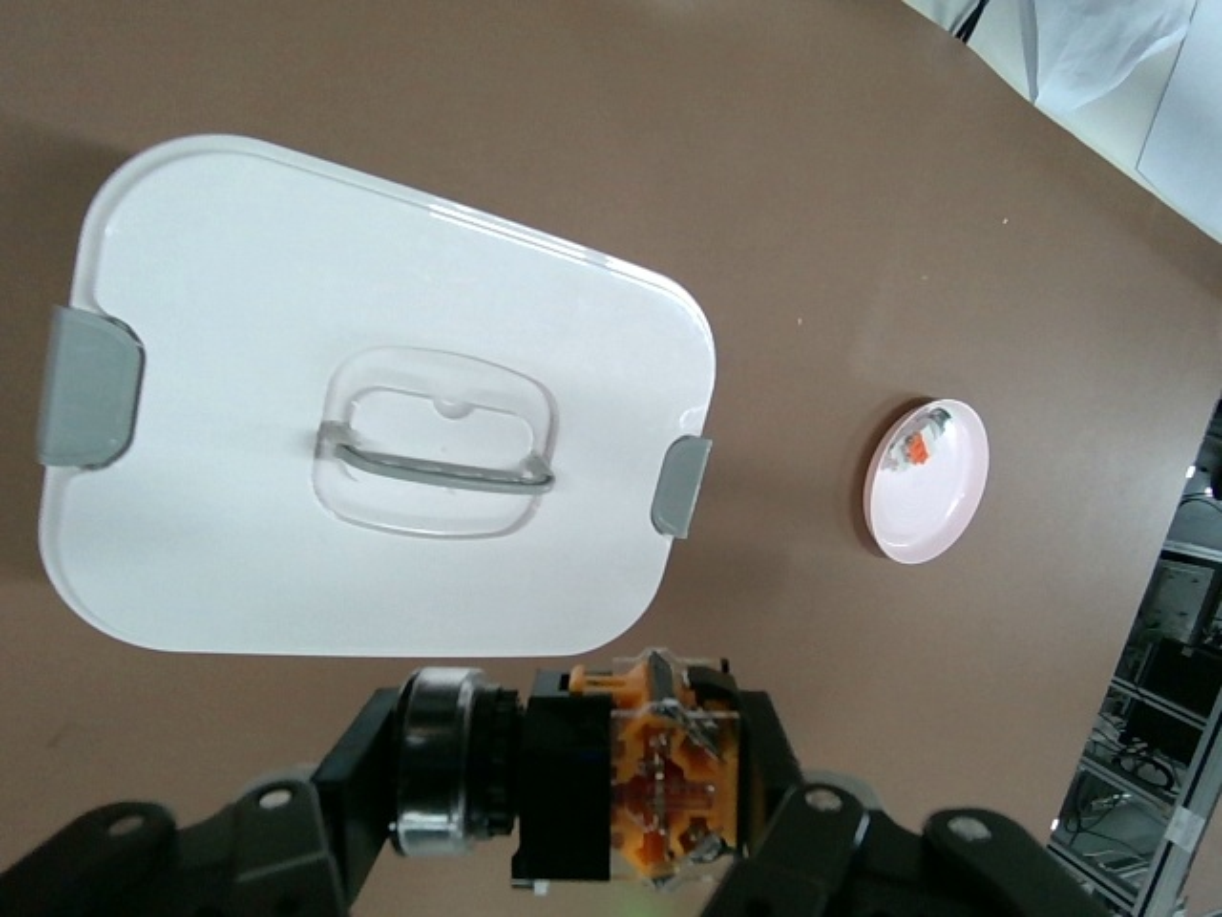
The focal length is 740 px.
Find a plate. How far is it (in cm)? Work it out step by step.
Position in the image: (927, 476)
Edges: (889, 554), (964, 403)
Size in pixels = √((964 − 889)² + (554 − 403)²) = 169 px
Actual size ≈ 17.9 cm
Depth = focal length × actual size / size in pixels = 740 × 17.9 / 169 = 78.4 cm
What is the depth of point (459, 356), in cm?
37.5
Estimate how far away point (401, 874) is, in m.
0.617
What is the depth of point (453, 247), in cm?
35.9
